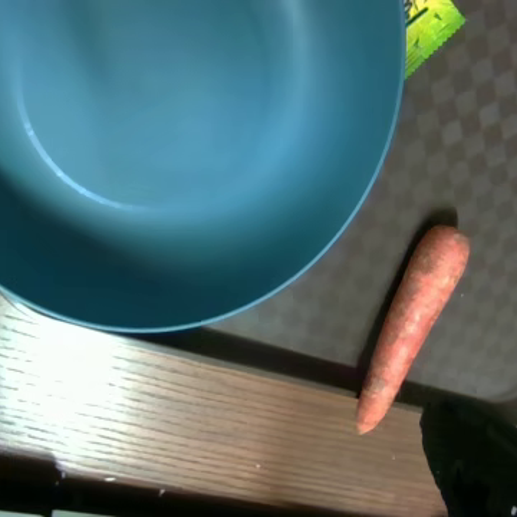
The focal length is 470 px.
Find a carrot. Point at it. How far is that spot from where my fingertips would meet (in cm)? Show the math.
Where the fingertips would meet: pixel (199, 424), depth ≈ 9.5 cm
Carrot: pixel (438, 260), depth ≈ 26.0 cm
Ahead = object depth - fingertip depth = 26.0 - 9.5 = 16.5 cm
Right of the fingertips ≈ 13.2 cm
Down from the fingertips ≈ -3.3 cm
Total distance = √(ahead² + right² + down²) = √(16.5² + 13.2² + (-3.3)²) = 21.4 cm
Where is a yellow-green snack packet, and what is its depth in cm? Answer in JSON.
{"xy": [438, 23], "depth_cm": 22.8}
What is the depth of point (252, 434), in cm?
31.1
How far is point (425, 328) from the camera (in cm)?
27.0
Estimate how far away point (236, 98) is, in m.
0.226
